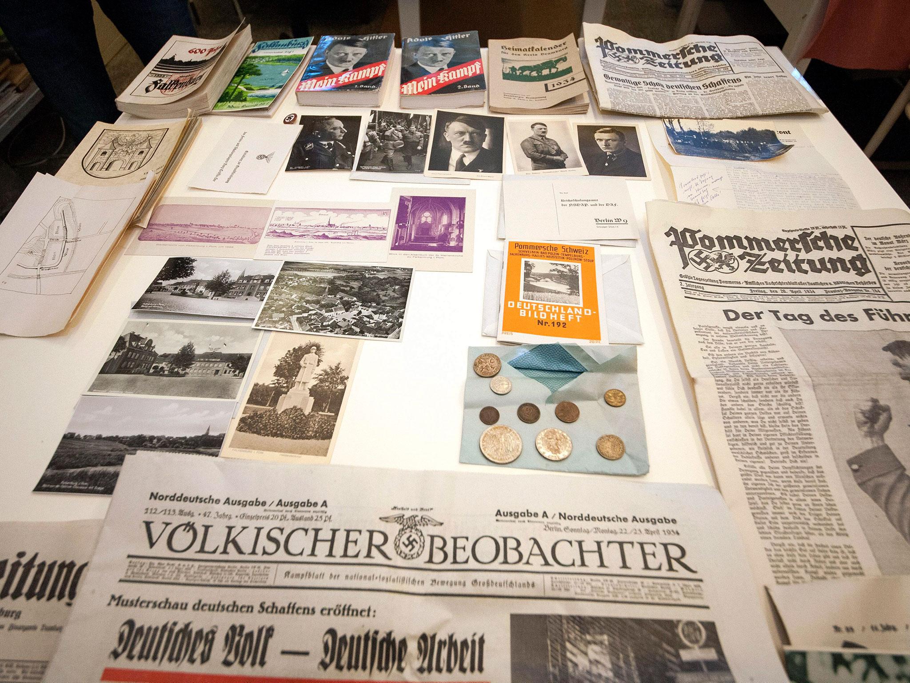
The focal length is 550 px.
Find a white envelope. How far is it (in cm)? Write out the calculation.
Location: (612, 299)
Edges: (484, 290), (637, 302)
Size in the image = √((637 - 484)² + (302 - 290)²) = 153 px
Actual size ≈ 13.5 cm
Depth = focal length · actual size / size in the image = 550 · 13.5 / 153 = 48.5 cm
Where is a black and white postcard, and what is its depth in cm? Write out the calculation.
Location: (129, 436)
Edges: (34, 487), (233, 405)
Size in the image = √((233 - 34)² + (487 - 405)²) = 215 px
Actual size ≈ 16.2 cm
Depth = focal length · actual size / size in the image = 550 · 16.2 / 215 = 41.4 cm
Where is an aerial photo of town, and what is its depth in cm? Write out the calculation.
Location: (337, 299)
Edges: (265, 301), (407, 299)
Size in the image = √((407 - 265)² + (301 - 299)²) = 142 px
Actual size ≈ 12.6 cm
Depth = focal length · actual size / size in the image = 550 · 12.6 / 142 = 48.8 cm
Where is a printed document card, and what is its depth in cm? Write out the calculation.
Location: (245, 158)
Edges: (191, 186), (296, 128)
Size in the image = √((296 - 191)² + (186 - 128)²) = 120 px
Actual size ≈ 13.4 cm
Depth = focal length · actual size / size in the image = 550 · 13.4 / 120 = 61.4 cm
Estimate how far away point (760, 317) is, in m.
0.47
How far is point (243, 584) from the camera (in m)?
0.36
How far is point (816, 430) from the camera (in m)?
0.40
